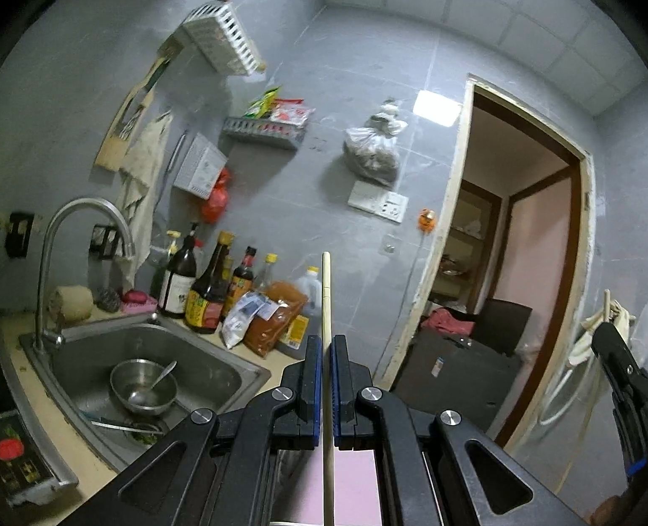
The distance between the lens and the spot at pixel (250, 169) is 32 in.
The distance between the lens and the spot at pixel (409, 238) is 30 in.
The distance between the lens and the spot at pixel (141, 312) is 21 in.
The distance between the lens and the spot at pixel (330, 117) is 31 in.
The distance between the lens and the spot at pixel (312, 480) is 10 in.
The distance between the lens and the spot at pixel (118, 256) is 18 in.
